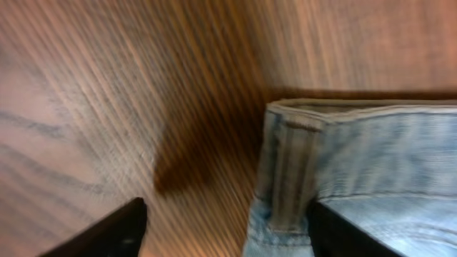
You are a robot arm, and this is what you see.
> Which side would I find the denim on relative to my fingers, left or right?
right
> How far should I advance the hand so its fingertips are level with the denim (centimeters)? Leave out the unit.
1
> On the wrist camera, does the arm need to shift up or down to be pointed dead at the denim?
up
